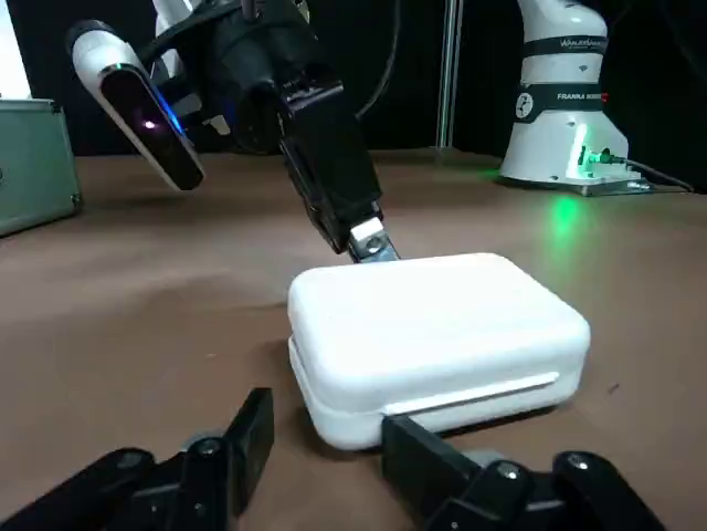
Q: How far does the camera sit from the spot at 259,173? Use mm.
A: 799 mm
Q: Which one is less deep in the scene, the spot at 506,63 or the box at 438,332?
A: the box at 438,332
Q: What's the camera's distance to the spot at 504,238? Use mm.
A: 402 mm
